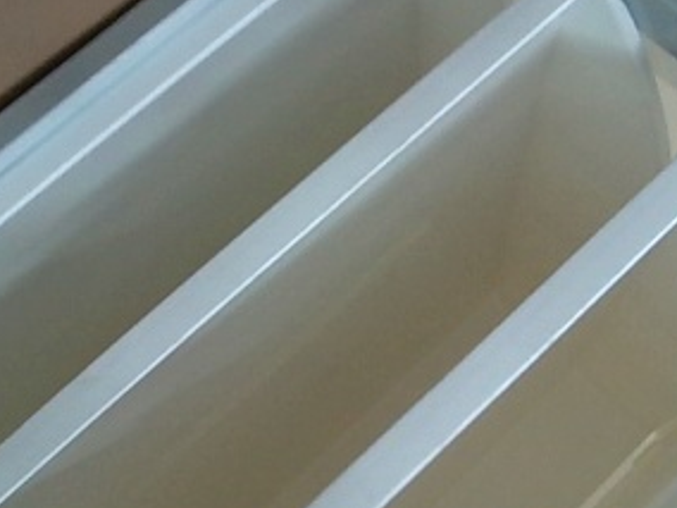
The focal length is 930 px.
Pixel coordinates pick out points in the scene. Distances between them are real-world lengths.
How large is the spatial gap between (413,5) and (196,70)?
0.317 feet

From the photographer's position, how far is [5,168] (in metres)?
0.27

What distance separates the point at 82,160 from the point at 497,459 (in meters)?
0.32

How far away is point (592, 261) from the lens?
23.8cm

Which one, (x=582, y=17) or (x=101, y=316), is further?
(x=101, y=316)

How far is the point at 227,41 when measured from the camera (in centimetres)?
27.8

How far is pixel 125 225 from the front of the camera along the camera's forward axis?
0.997 ft

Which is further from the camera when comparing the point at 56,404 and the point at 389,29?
the point at 389,29

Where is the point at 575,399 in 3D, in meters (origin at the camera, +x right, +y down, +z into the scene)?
(0.130, 0.079, 0.518)

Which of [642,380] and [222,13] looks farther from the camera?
[642,380]

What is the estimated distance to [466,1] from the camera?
323mm

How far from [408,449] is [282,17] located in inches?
5.55

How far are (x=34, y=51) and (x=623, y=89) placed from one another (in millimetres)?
185

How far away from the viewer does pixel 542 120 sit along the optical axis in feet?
1.11

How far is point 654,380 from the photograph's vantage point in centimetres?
46.1

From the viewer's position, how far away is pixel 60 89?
0.27m

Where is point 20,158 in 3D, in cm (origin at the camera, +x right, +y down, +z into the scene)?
(-9.4, -2.8, 26.7)

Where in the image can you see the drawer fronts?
(318,344)
